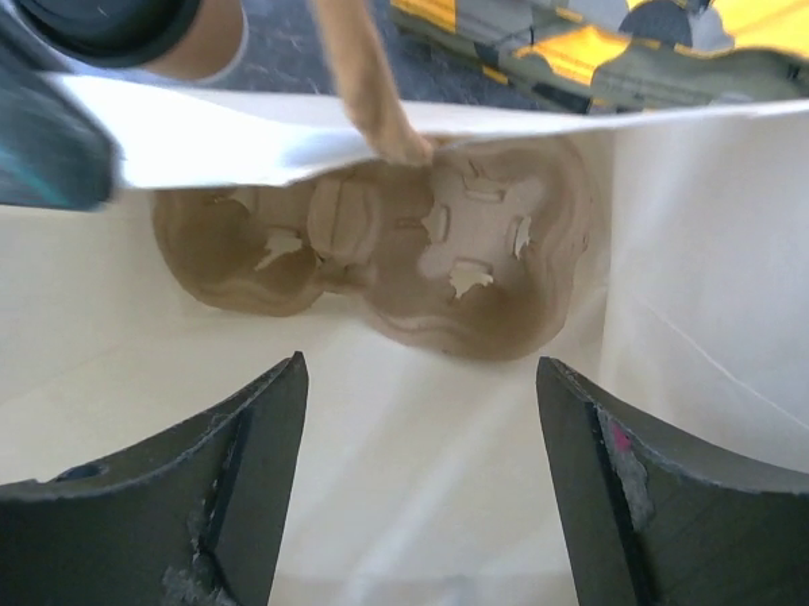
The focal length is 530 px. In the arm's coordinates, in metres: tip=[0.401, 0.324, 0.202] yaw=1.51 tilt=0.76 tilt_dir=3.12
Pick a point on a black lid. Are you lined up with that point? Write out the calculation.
Black lid: pixel (108, 18)
Where the gripper would land if lowered vertically: (434, 303)
Error right in the picture ≈ -0.135 m
Error up in the picture ≈ 0.129 m
Picture right, in the arm's axes = (cos(yaw), sin(yaw)) = (cos(1.51), sin(1.51)) = (0.061, 0.998)
Picture up, in the arm's axes = (-sin(yaw), cos(yaw)) = (-0.998, 0.061)
Move = error right * picture right + error up * picture up = -0.135 * (0.061, 0.998) + 0.129 * (-0.998, 0.061) = (-0.137, -0.127) m
Goal = tip + move = (0.401, 0.324) + (-0.137, -0.127) = (0.264, 0.197) m
Distance to move = sqrt((-0.137)^2 + (-0.127)^2) = 0.187 m
Lined up (within 0.02 m)? 0.187 >= 0.02, so no
